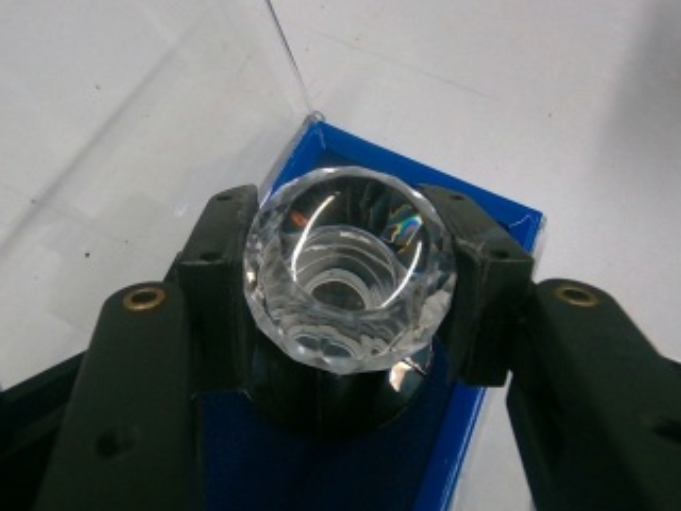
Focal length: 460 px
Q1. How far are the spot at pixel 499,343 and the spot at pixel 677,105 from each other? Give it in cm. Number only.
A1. 17.7

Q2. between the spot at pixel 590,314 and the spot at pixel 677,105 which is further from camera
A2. spot at pixel 677,105

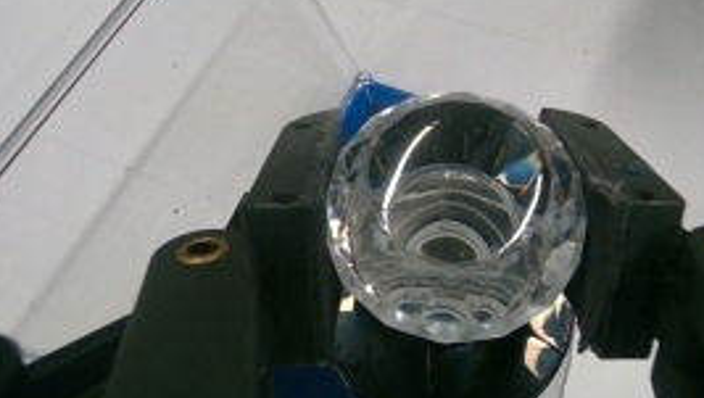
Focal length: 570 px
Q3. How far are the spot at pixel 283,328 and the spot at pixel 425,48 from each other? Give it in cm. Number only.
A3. 19.0

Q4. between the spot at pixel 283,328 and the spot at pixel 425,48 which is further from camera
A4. spot at pixel 425,48

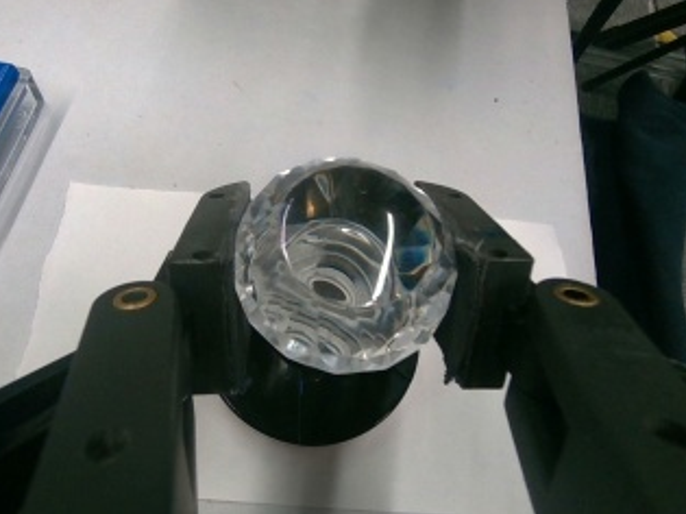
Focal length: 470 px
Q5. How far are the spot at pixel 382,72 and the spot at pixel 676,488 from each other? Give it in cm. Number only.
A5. 15.4

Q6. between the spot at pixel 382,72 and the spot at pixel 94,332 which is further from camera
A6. spot at pixel 382,72

